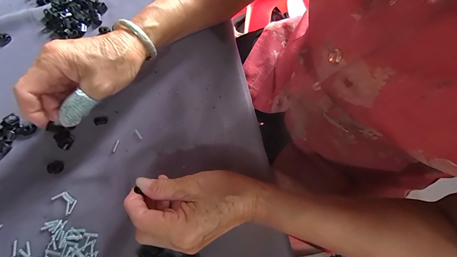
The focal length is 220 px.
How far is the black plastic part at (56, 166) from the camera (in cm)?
27.4
